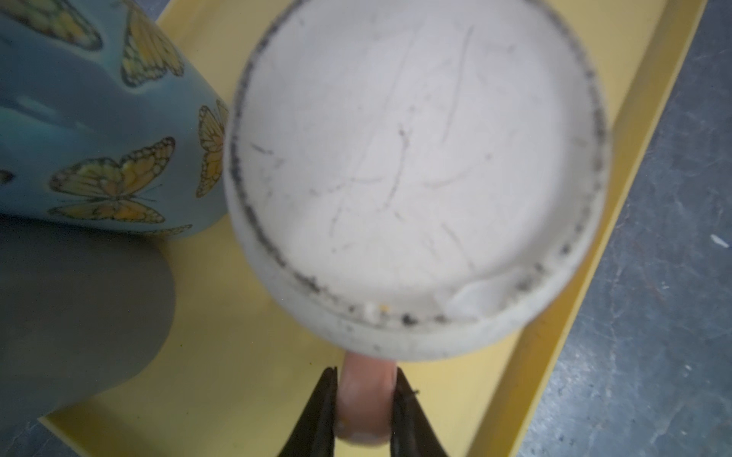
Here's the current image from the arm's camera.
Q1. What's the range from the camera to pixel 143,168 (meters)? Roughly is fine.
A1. 0.09 m.

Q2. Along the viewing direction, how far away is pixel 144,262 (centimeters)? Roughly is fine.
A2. 13 cm.

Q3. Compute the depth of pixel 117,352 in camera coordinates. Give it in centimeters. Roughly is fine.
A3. 11 cm.

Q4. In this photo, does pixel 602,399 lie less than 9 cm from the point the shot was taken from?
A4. No.

